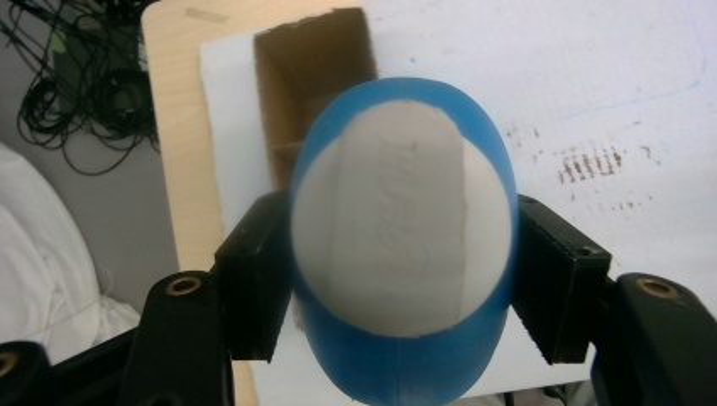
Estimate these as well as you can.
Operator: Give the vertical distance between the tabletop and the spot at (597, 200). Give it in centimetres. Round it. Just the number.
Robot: 0
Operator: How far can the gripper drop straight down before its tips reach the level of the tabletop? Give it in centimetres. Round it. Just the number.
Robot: 34
